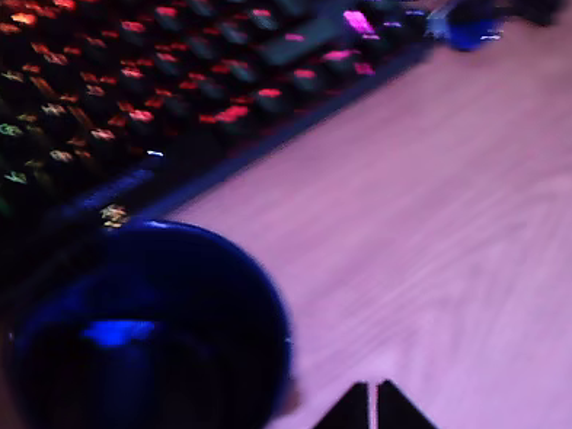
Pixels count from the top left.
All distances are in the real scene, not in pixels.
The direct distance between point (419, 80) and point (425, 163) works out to 5.8 cm.
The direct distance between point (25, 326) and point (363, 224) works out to 19.2 cm.
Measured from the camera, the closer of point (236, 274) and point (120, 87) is point (236, 274).
